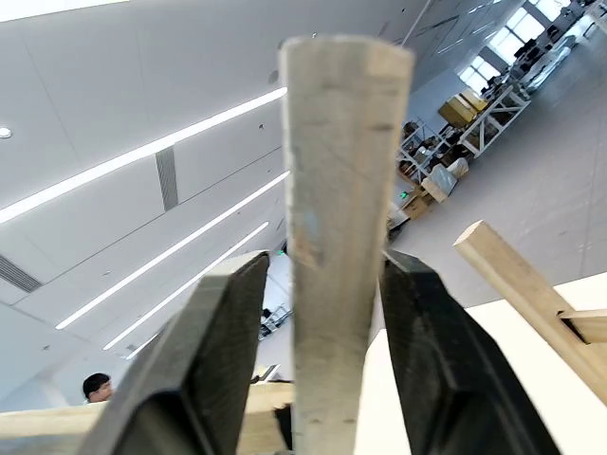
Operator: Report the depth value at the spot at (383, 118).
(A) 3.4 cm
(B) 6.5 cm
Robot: B
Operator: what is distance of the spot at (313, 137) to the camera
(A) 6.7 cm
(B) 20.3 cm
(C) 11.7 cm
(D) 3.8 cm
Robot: A
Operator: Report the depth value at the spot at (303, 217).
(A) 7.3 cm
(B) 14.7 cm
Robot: A
